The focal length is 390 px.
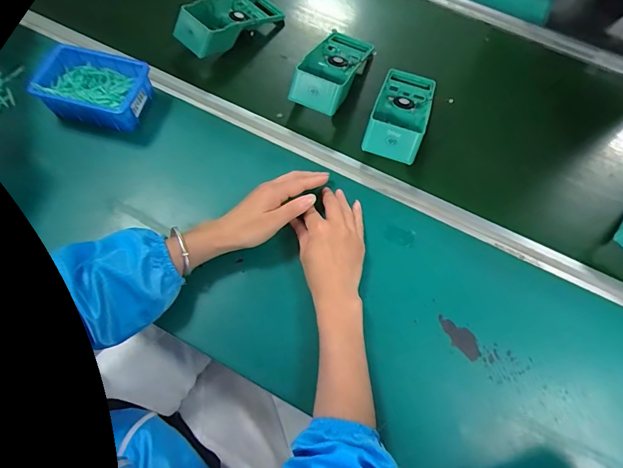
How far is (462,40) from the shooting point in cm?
73.7

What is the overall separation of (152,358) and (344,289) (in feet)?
1.018

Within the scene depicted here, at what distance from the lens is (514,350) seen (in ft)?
1.583

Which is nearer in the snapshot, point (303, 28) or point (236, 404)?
point (236, 404)

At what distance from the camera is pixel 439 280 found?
0.510 m

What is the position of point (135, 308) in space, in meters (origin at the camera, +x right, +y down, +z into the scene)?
(-0.192, 0.082, 0.430)

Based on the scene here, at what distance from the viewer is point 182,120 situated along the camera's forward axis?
592 mm

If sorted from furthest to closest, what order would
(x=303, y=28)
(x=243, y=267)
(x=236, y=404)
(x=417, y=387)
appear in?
(x=303, y=28) > (x=236, y=404) > (x=243, y=267) > (x=417, y=387)

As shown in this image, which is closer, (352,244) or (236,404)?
(352,244)

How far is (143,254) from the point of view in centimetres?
42.6

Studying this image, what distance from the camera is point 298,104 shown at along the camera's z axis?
23.87 inches

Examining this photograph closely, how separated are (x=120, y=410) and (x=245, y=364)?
0.580 feet

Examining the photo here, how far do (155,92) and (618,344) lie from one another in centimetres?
72.6

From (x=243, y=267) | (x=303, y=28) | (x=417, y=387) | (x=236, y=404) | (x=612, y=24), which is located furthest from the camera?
(x=612, y=24)

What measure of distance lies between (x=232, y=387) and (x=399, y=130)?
0.454 meters

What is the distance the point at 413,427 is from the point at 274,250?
0.873ft

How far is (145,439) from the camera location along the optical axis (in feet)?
1.498

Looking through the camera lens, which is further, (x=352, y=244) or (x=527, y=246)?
(x=527, y=246)

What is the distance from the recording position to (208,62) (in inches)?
26.14

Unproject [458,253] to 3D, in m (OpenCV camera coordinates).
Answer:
(0.198, 0.026, 0.529)

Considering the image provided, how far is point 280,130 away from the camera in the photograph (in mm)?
598

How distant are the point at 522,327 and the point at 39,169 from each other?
2.279 ft

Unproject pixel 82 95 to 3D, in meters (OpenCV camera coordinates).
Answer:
(-0.313, -0.189, 0.538)
